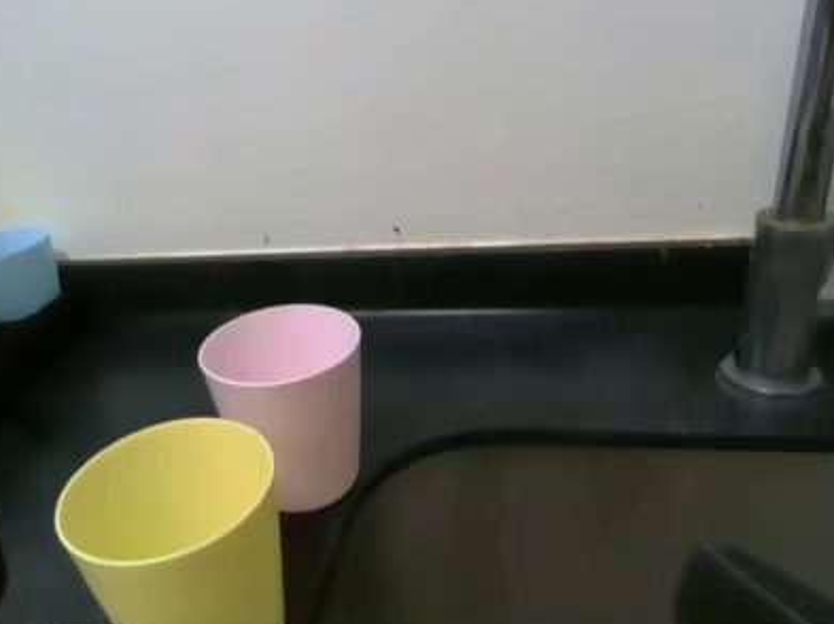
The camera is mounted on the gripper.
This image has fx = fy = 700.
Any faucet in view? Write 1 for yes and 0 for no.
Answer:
1
